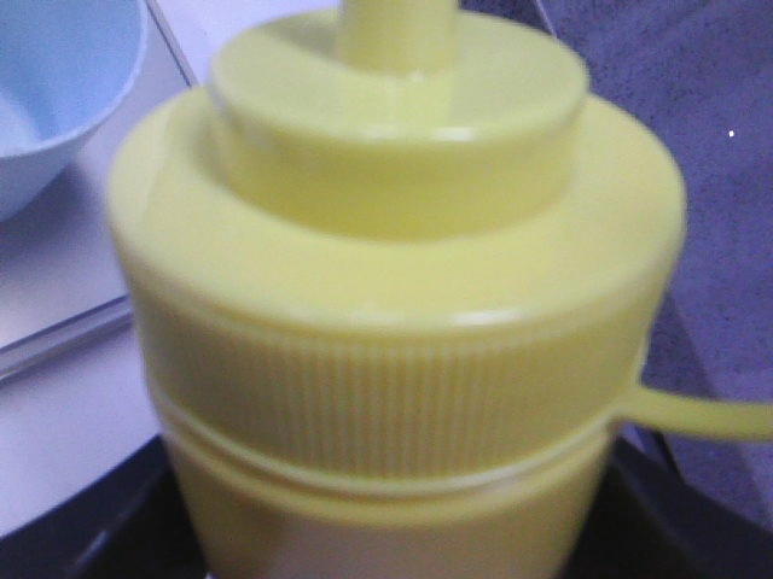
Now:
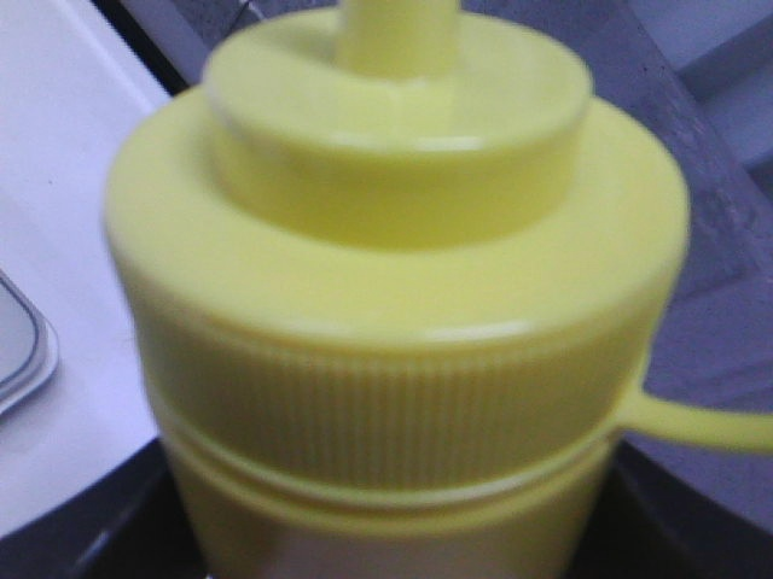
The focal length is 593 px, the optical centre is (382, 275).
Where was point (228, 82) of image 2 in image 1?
moved
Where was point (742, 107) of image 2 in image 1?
out of view
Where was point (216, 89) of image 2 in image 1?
moved
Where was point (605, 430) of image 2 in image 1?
moved
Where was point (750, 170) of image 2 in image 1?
out of view
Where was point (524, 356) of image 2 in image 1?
moved
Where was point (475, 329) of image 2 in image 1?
moved
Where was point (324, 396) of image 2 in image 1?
moved
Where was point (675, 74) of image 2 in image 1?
out of view
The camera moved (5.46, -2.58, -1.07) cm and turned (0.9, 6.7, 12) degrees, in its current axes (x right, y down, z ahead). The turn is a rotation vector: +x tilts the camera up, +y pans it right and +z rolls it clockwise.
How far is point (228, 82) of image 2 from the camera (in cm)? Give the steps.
Same point in image 1: it moved, so can't triangulate
Depth by eye: about 6.0 cm
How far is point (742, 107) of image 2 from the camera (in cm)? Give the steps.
Same point in image 1: out of view, so can't triangulate
Depth by eye: about 81.6 cm
